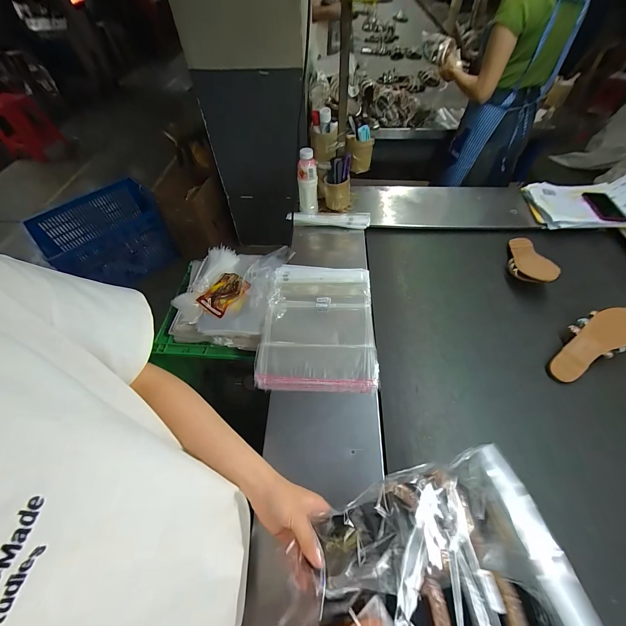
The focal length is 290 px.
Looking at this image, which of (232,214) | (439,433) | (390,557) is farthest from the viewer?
(232,214)

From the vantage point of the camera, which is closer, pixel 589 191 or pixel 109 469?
pixel 109 469

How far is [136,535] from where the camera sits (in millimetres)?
224

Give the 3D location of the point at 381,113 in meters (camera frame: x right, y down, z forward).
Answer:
(0.347, -1.006, 1.439)

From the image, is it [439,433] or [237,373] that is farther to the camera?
[237,373]

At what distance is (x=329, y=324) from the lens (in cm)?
72.4

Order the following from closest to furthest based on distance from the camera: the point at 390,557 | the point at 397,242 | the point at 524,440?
1. the point at 390,557
2. the point at 524,440
3. the point at 397,242

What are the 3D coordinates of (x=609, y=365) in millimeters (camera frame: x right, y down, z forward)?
(682, 121, 655)

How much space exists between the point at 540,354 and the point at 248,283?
0.772m

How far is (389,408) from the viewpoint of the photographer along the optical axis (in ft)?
2.109

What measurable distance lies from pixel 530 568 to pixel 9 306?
0.564m

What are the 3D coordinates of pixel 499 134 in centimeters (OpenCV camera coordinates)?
(76.5, -72.9, 116.7)

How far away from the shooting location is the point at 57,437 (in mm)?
189

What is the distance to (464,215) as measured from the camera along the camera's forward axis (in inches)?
40.12

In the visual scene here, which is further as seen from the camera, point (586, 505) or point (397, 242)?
point (397, 242)

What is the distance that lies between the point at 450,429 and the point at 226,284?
683 millimetres

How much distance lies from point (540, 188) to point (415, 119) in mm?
706

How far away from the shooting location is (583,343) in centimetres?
66.5

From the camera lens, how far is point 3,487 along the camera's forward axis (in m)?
0.155

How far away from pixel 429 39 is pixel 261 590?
1.864 m

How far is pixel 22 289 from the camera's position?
20.4 cm

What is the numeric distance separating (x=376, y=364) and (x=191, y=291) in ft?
1.888

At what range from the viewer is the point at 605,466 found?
2.013 feet
